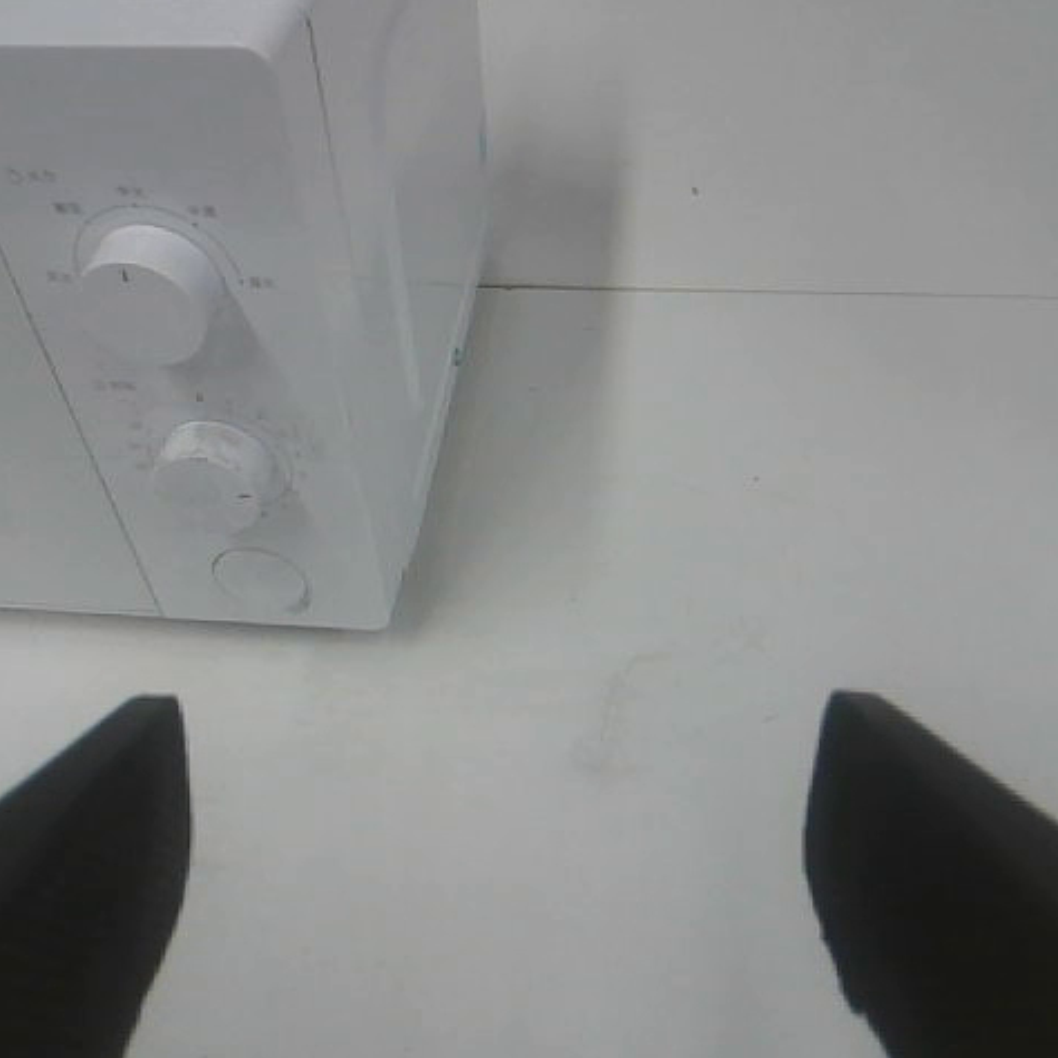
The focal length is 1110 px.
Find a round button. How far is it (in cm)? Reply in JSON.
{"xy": [152, 291], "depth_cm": 30.8}
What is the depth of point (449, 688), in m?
0.438
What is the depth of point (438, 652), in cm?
45.1
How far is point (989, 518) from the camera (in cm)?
48.3
